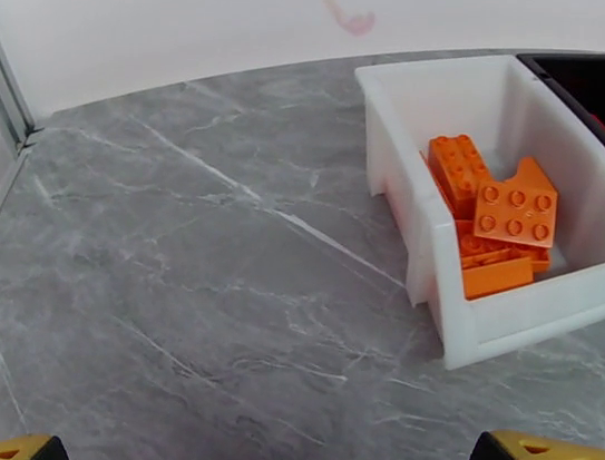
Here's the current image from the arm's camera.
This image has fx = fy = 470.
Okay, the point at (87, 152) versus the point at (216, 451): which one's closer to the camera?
point at (216, 451)
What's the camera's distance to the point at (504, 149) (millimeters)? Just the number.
317
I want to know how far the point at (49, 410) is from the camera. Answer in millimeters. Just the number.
222
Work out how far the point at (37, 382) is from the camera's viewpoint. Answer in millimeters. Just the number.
235
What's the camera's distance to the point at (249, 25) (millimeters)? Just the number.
457
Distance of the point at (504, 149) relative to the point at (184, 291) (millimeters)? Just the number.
245
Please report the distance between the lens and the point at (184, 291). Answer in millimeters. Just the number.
275
